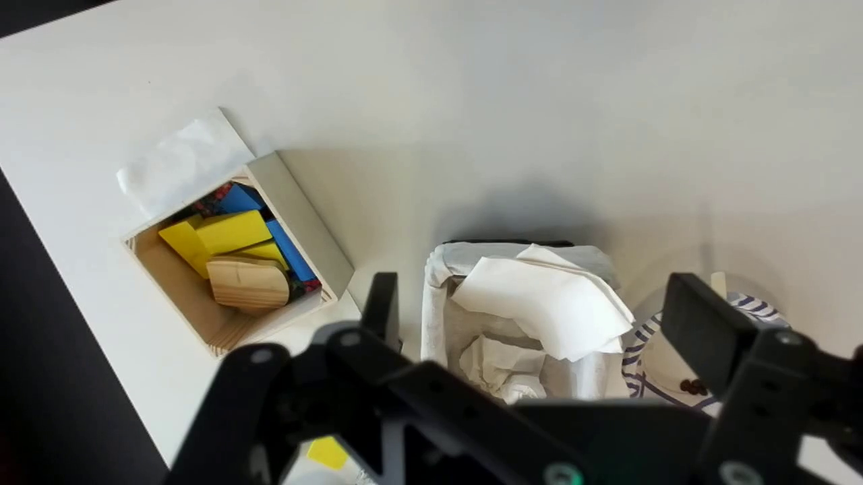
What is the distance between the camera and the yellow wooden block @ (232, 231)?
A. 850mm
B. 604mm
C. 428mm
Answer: C.
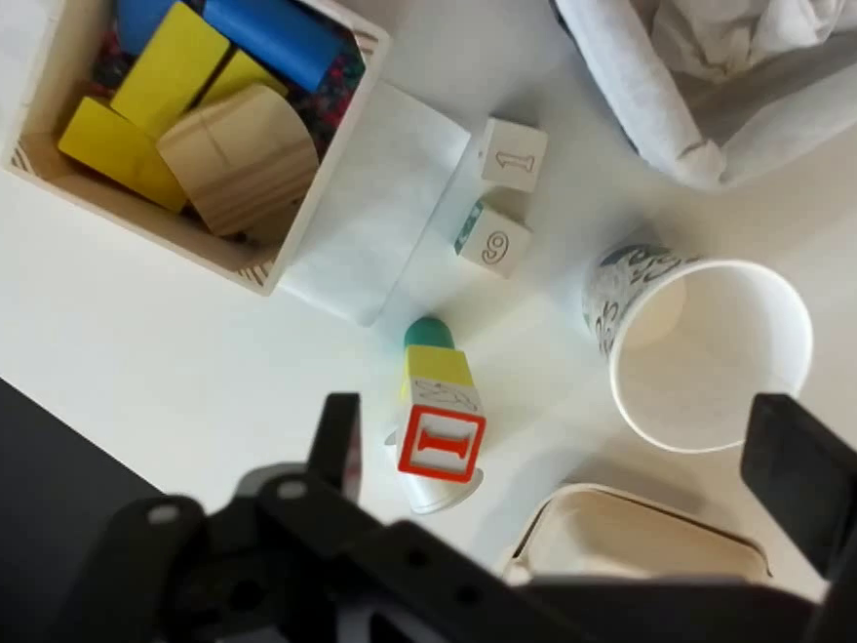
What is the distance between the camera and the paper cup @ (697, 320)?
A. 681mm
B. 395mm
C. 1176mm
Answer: B.
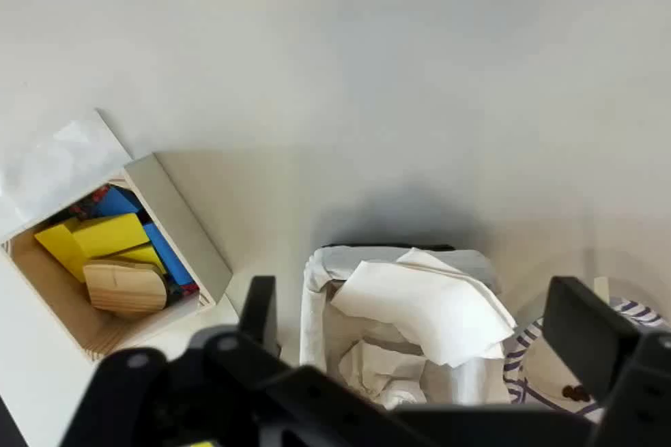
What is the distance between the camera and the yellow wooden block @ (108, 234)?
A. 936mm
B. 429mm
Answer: B.
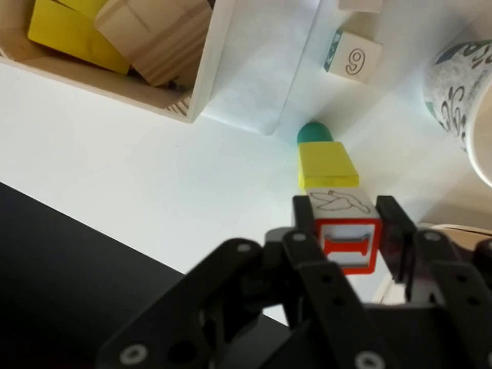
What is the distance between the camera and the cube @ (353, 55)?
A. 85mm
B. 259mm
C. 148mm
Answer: B.
